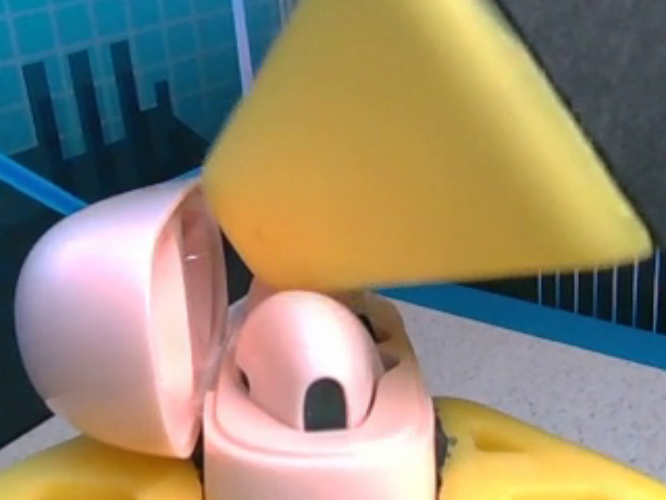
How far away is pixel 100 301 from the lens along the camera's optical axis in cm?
6.4

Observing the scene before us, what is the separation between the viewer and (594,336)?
75.7 cm

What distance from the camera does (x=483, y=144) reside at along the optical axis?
0.062 meters

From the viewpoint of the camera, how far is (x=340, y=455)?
66 millimetres

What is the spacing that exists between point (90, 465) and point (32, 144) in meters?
0.621

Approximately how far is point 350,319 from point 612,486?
0.027m

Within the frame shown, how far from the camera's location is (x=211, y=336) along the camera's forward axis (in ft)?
0.263

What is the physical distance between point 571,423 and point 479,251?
2.000 feet

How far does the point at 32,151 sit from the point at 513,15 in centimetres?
64.2

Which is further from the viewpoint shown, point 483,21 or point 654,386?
point 654,386

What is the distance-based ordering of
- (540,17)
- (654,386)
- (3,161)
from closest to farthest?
(540,17), (3,161), (654,386)

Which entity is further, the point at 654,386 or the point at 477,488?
the point at 654,386

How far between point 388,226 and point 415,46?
0.018 m

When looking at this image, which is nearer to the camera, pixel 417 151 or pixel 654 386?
pixel 417 151

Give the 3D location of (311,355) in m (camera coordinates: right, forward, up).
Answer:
(-0.002, 0.069, -0.008)

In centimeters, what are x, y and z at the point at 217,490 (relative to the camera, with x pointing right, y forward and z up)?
(-1.0, 7.2, -2.0)

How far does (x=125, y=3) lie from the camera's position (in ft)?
2.242

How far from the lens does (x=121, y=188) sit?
720 mm

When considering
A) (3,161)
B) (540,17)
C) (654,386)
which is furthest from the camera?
(654,386)

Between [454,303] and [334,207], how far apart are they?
0.774 metres

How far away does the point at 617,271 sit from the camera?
75.6cm

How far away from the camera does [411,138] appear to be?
2.60 inches

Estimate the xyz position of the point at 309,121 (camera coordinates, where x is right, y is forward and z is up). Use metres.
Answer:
(-0.002, 0.072, 0.012)
